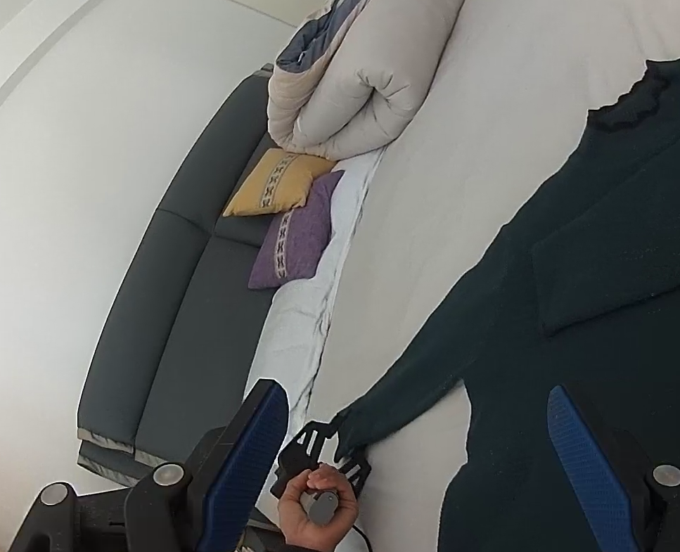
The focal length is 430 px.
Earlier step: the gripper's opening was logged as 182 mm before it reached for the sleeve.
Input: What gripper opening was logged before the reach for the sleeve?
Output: The logged gripper opening was 182 mm.
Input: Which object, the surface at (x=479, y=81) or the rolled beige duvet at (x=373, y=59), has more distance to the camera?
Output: rolled beige duvet at (x=373, y=59)
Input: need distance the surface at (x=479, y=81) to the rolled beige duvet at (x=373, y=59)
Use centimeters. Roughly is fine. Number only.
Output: 44
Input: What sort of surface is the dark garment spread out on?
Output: It is spread out on a light beige, bed-like fabric surface.
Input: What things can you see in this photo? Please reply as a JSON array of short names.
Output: ["dark long-sleeved garment", "rolled duvet", "yellow cushion", "purple cushion", "dark grey padded headboard or sofa back", "light bed cover", "hand holding a black gripper", "blue and black gripper jaws", "white wall"]
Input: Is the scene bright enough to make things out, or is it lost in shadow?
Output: It is bright enough to make things out, with soft, even light, though the dark garment shows little detail.
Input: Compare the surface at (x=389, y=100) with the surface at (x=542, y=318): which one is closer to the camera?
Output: surface at (x=542, y=318)
